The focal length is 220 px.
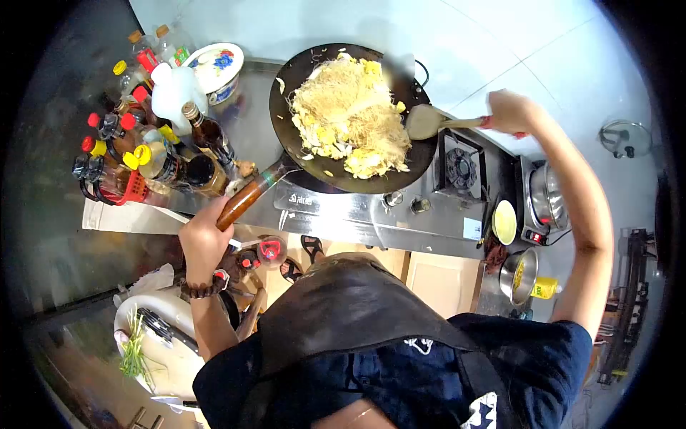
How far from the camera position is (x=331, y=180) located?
16.34 inches

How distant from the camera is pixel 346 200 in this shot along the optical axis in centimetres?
146.0

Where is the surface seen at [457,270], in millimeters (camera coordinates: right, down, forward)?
(553, 232, 877)

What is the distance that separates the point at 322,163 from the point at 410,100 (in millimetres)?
301

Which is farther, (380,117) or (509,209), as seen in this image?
(509,209)

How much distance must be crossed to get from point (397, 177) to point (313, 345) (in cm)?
38.1

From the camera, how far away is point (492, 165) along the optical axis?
0.749 meters

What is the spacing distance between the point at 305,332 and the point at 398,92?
57.0 centimetres

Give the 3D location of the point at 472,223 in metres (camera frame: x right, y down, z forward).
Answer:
(0.468, 0.013, 0.652)

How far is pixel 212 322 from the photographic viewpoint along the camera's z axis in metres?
0.282

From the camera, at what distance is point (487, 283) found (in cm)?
66.7

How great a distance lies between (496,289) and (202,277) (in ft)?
3.197

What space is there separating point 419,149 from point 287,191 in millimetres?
341

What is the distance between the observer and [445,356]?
0.560 feet

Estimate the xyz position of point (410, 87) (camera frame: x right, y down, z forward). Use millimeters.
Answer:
(194, -348, 478)

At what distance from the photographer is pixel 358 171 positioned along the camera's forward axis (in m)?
0.466

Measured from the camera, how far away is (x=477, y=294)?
0.673 metres

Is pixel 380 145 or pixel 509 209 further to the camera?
pixel 509 209

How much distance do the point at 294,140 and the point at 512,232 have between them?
32.89 inches

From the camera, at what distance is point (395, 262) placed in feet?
4.447
